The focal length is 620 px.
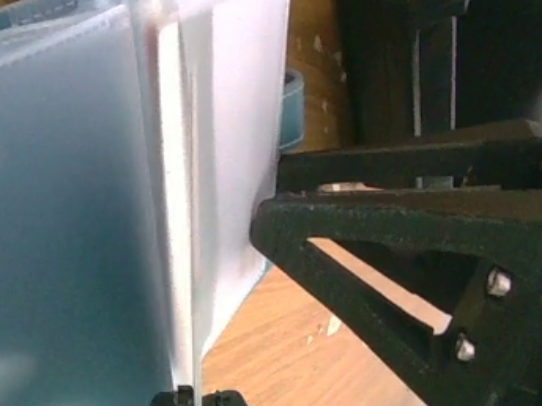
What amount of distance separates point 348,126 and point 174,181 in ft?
0.550

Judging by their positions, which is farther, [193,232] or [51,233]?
[193,232]

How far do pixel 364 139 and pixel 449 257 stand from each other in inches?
3.61

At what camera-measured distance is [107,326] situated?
0.115 metres

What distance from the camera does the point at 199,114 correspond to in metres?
0.127

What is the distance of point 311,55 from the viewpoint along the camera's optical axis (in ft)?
0.751

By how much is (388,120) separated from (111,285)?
6.59 inches

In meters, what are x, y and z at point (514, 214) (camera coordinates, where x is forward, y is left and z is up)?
(0.145, -0.054, -0.003)

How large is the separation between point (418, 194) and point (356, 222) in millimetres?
16

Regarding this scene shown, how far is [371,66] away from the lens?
24.8 cm

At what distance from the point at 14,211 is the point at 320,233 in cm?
9.2

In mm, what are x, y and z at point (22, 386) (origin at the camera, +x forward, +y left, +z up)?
(95, 40, -30)

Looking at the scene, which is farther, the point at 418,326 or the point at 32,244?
the point at 418,326

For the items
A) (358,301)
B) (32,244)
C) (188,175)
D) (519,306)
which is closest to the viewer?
(32,244)

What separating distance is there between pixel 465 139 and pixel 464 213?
4.9 cm

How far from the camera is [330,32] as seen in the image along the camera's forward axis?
24.5 centimetres

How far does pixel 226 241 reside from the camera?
15.9 cm

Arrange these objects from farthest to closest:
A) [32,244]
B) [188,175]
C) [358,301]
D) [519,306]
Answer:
[358,301] → [519,306] → [188,175] → [32,244]

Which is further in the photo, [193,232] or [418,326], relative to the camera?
[418,326]

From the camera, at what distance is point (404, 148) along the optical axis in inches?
7.49

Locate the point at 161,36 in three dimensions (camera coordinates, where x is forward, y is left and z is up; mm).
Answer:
(108, 19, 29)

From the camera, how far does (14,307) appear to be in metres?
0.090

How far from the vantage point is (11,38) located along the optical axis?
0.278ft
